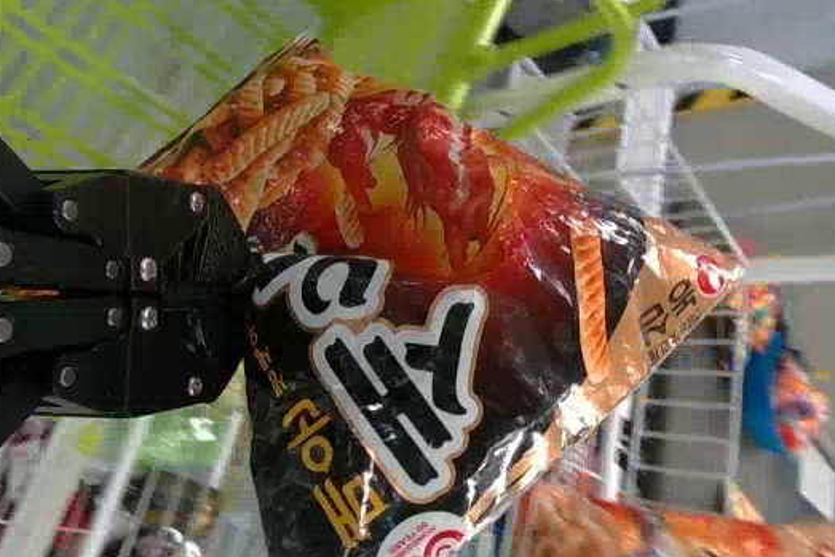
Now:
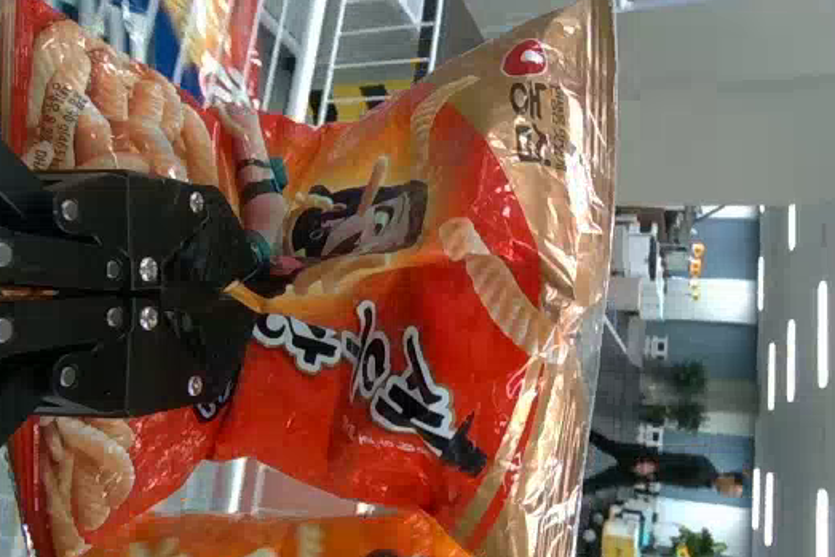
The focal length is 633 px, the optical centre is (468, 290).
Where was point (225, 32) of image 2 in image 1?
hidden
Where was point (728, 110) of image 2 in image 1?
out of view
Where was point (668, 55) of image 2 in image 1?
out of view
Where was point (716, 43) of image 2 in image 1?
out of view
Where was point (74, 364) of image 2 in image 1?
on the gripper
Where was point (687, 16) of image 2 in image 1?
out of view
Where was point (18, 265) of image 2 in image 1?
on the gripper
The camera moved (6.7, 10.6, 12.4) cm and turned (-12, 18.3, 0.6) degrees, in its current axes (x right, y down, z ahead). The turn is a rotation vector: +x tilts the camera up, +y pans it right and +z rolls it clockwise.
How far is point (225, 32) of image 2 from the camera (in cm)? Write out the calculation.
Match in image 1: hidden, so can't triangulate
Estimated depth ≈ 38.7 cm
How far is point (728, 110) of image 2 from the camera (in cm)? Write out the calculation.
Match in image 1: out of view, so can't triangulate
Estimated depth ≈ 155.8 cm
